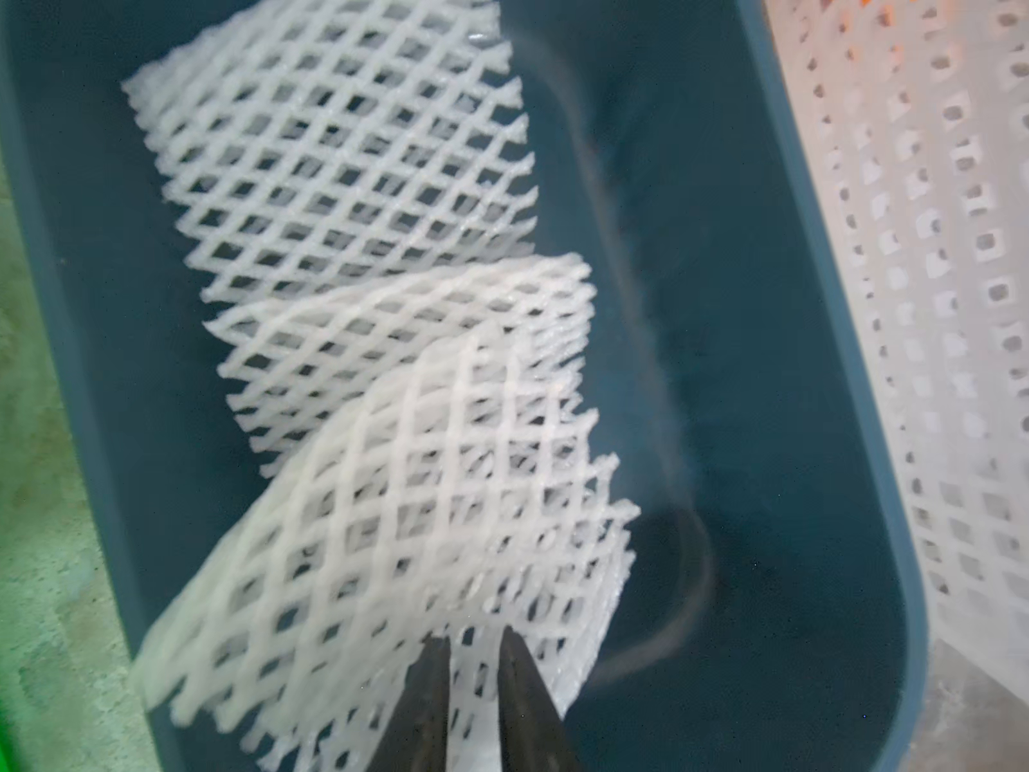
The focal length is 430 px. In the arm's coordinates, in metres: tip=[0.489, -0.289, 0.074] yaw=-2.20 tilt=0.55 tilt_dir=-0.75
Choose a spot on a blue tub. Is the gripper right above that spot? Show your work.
Blue tub: at (746, 334)
Where the gripper would land: (480, 644)
Offset right in the picture ≈ 0.074 m
Offset up in the picture ≈ 0.069 m
Picture right, in the arm's axes = (cos(yaw), sin(yaw)) = (cos(-2.20), sin(-2.20)) = (-0.589, -0.808)
Picture up, in the arm's axes = (-sin(yaw), cos(yaw)) = (0.808, -0.589)
Move = offset right * picture right + offset up * picture up = 0.074 * (-0.589, -0.808) + 0.069 * (0.808, -0.589) = (0.012, -0.100) m
New position = tip + move = (0.489, -0.289) + (0.012, -0.100) = (0.501, -0.389) m
Length of the move = sqrt(0.012^2 + (-0.100)^2) = 0.101 m
Lined up (within 0.02 m)? 0.101 >= 0.02, so no
